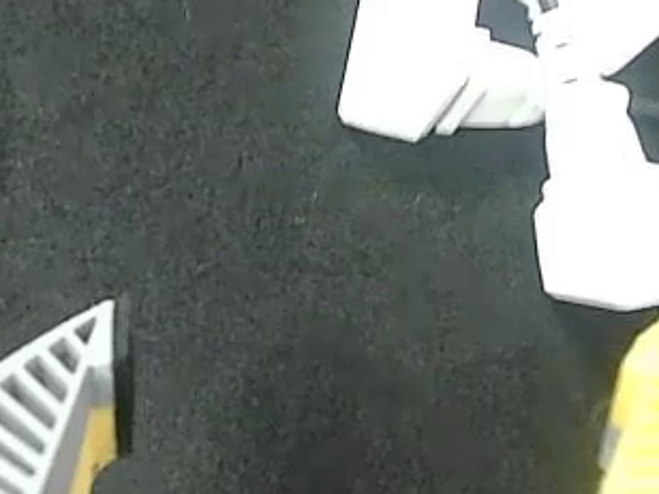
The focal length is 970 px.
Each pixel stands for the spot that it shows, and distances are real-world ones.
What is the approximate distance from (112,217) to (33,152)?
0.023m

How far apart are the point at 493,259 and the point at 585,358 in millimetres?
27

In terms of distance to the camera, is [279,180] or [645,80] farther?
[645,80]

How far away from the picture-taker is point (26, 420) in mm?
102

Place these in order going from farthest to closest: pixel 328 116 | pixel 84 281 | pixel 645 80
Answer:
1. pixel 645 80
2. pixel 328 116
3. pixel 84 281

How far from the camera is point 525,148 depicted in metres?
0.231

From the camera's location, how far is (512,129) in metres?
0.232

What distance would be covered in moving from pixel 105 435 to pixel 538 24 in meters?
0.147

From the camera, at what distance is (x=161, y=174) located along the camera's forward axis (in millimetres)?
209

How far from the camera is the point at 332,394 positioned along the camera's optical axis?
0.662 feet

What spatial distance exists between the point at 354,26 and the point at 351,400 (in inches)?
3.50

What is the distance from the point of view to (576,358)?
0.710 ft

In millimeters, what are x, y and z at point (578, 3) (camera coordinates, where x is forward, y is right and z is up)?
(216, 53, 52)

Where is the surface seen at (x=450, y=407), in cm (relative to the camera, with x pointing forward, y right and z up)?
(20.7, 2.4, -3.2)

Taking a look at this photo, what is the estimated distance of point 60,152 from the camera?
206mm

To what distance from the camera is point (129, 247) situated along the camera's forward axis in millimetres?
202

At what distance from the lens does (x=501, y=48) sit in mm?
211

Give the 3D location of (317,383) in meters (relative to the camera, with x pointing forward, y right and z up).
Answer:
(0.202, -0.003, -0.028)

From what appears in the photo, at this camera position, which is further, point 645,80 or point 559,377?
point 645,80

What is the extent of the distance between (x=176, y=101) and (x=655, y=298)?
10.5cm

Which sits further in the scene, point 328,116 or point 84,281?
point 328,116

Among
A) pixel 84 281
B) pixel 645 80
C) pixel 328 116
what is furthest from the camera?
pixel 645 80

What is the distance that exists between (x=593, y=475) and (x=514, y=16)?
4.11 inches
